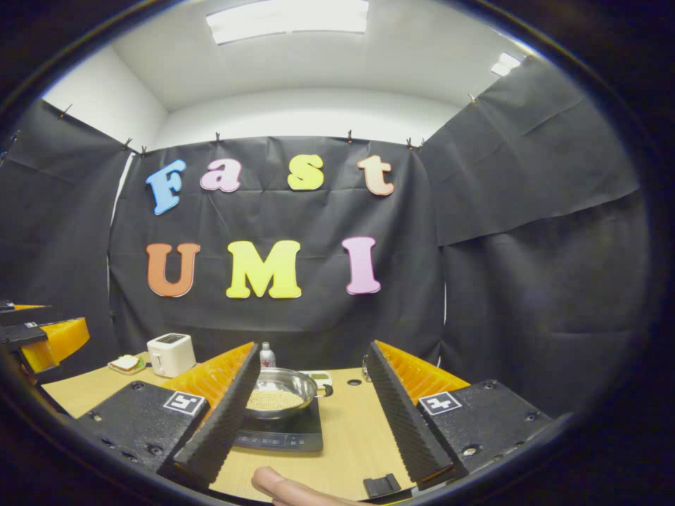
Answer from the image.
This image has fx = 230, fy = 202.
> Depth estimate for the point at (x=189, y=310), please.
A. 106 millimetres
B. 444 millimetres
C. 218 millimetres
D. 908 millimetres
D. 908 millimetres
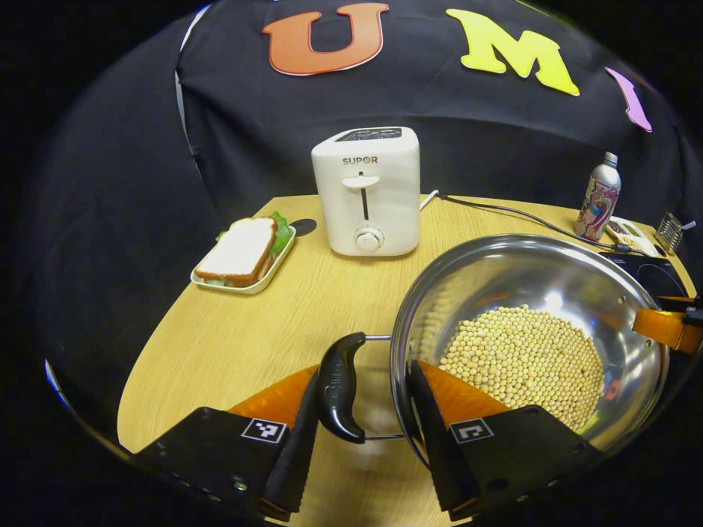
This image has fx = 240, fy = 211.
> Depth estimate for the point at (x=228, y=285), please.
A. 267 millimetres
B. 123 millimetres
A. 267 millimetres
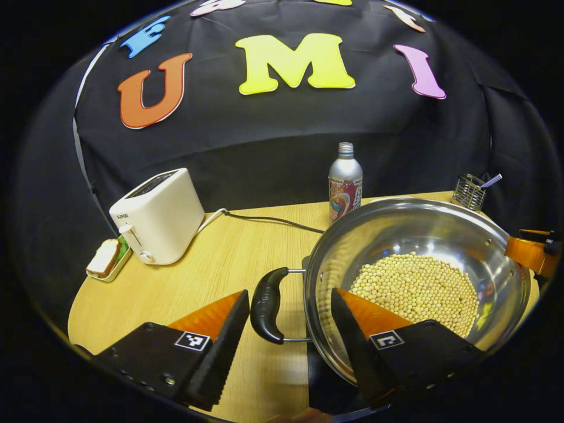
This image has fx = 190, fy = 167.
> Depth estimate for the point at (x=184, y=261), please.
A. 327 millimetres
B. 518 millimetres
A. 327 millimetres
